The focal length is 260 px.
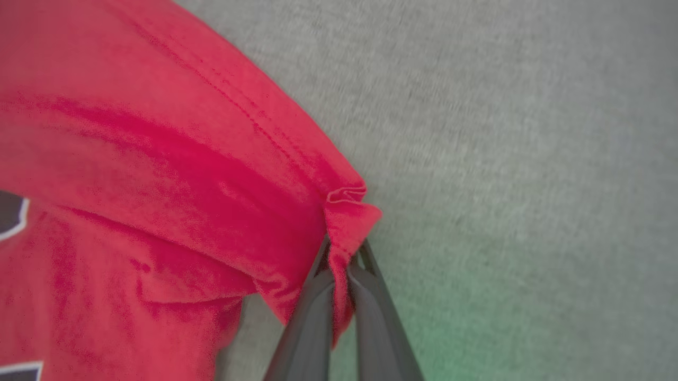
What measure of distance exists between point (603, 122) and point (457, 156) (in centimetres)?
7.3

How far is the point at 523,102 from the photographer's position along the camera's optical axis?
0.380 feet

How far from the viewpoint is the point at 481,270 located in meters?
0.107

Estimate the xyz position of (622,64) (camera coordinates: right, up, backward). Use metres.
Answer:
(0.139, 0.061, -0.121)

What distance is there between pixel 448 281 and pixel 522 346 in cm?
4.1

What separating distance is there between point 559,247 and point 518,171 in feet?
0.119

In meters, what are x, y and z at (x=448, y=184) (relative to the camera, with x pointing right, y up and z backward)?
(0.047, 0.002, -0.111)

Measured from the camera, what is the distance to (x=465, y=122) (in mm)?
114

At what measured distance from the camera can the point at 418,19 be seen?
0.396 ft

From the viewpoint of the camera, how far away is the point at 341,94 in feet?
0.378

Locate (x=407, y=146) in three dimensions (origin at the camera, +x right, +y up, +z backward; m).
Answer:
(0.029, 0.018, -0.112)

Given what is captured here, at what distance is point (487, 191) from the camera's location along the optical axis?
0.111 m

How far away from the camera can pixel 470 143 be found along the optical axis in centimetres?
11.3

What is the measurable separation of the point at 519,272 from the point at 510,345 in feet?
0.097

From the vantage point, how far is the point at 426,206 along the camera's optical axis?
4.32 inches

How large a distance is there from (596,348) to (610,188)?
69mm

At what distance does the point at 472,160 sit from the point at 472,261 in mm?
42

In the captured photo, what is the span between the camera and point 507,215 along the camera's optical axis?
4.32 inches
